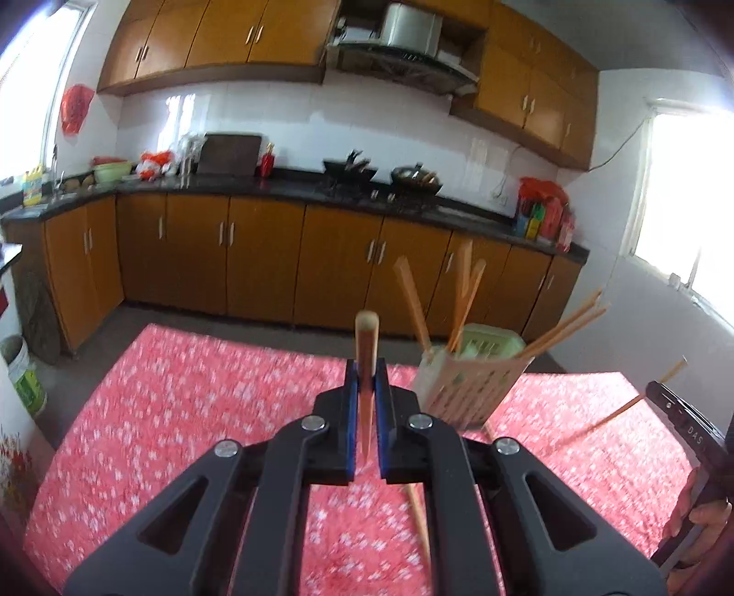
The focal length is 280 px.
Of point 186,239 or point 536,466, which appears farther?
point 186,239

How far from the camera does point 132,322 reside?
1.19 m

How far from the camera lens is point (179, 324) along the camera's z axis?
1.32 meters

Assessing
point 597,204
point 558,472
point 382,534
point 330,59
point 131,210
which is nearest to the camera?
point 382,534

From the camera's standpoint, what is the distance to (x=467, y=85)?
1212mm

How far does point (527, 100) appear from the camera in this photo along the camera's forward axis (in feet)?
4.07

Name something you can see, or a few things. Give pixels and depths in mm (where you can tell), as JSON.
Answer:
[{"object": "red floral tablecloth", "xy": [184, 413], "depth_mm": 281}, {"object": "bucket", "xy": [25, 381]}, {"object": "perforated beige utensil holder", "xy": [468, 390], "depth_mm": 316}, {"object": "wooden chopstick", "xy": [366, 349], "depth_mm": 103}]

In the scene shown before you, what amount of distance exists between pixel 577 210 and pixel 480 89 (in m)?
1.20

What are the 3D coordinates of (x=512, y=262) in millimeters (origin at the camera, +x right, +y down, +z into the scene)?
(877, -222, 1520)

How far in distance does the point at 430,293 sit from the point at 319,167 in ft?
3.47

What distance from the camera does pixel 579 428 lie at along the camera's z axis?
377 mm

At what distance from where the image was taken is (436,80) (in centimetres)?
126.0

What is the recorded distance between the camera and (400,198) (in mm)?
1515

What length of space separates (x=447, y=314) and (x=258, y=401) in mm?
1434

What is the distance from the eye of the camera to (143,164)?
1266 mm

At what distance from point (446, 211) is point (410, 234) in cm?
51.0

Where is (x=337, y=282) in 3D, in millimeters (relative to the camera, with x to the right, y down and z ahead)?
(-145, -87, 1443)

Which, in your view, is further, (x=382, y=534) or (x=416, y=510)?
(x=416, y=510)
